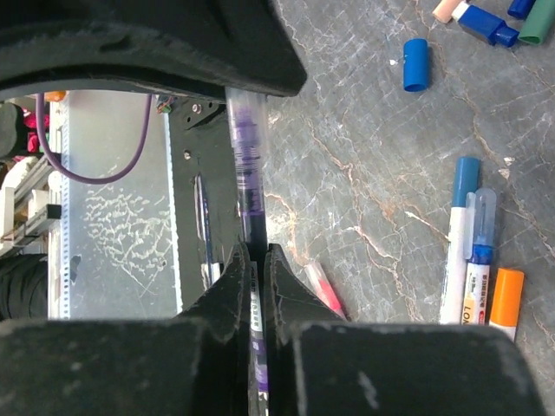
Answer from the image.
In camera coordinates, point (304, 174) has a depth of 31.7 cm.
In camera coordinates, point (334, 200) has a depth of 29.6 cm.
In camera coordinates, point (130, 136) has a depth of 53.5 cm.
